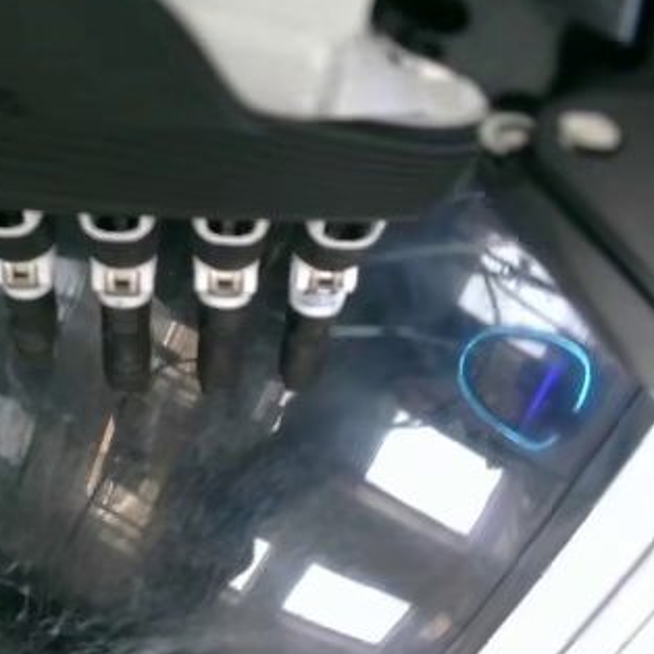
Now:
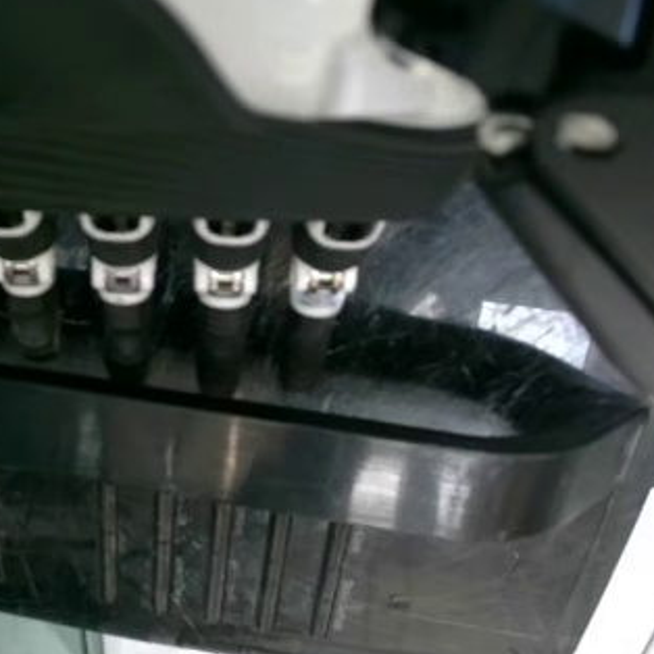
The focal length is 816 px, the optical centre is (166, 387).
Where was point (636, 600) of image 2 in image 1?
out of view
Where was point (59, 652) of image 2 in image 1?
out of view
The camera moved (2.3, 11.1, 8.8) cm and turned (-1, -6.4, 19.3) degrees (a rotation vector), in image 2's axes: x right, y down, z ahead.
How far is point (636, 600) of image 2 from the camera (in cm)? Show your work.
In image 1: out of view, so can't triangulate
Estimated depth ~ 59.5 cm
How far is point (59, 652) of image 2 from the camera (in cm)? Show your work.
In image 1: out of view, so can't triangulate
Estimated depth ~ 57.2 cm
